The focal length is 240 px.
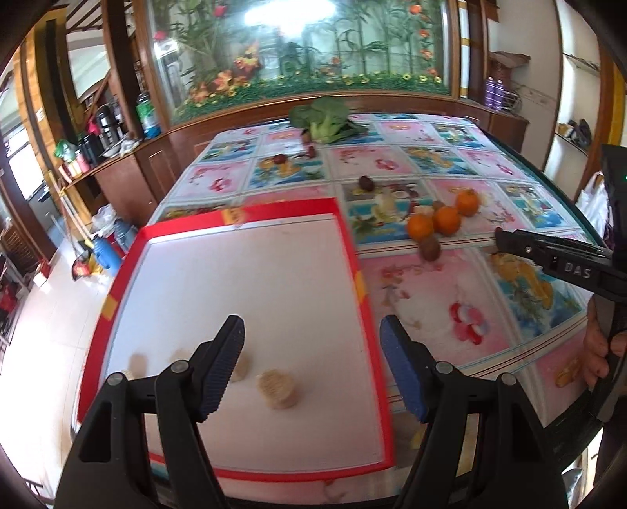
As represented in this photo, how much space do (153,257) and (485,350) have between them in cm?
37.6

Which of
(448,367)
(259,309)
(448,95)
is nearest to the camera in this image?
(448,367)

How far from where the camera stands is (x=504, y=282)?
0.194 metres

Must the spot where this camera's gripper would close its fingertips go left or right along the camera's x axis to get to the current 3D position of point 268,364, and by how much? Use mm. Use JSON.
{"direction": "left", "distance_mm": 32}

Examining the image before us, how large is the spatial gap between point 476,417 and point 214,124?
147.9 cm

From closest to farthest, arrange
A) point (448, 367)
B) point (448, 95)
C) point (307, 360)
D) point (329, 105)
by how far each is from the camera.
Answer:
point (448, 367) → point (307, 360) → point (329, 105) → point (448, 95)

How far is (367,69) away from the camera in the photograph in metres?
1.034

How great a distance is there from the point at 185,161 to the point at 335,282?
1463 millimetres

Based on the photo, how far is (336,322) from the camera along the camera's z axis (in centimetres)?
19.1

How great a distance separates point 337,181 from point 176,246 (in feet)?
0.801

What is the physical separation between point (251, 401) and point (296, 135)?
540 millimetres

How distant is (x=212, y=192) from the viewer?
37.2cm

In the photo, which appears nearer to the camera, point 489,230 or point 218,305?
point 218,305

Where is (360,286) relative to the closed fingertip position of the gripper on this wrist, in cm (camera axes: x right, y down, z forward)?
(3.9, -1.3, 5.3)

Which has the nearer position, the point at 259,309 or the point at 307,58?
the point at 259,309

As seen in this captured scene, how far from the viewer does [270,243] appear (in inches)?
10.34

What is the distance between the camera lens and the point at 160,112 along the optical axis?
1.010 m

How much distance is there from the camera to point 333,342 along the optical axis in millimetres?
178

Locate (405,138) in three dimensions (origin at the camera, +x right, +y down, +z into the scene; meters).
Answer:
(0.214, -0.273, 0.468)

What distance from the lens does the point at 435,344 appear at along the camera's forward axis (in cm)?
16.7

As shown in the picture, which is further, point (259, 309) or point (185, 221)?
point (185, 221)

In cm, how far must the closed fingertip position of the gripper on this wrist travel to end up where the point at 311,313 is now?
6.9

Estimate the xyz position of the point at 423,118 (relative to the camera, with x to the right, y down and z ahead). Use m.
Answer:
(0.310, -0.386, 0.534)

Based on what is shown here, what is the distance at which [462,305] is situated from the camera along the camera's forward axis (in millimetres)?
186

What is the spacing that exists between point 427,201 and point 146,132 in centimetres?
152.1

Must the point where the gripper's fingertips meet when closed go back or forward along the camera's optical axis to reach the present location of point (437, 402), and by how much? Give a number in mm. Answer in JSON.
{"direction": "back", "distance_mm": 73}

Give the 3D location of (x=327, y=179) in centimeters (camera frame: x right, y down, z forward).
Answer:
(2.5, -12.0, 35.4)
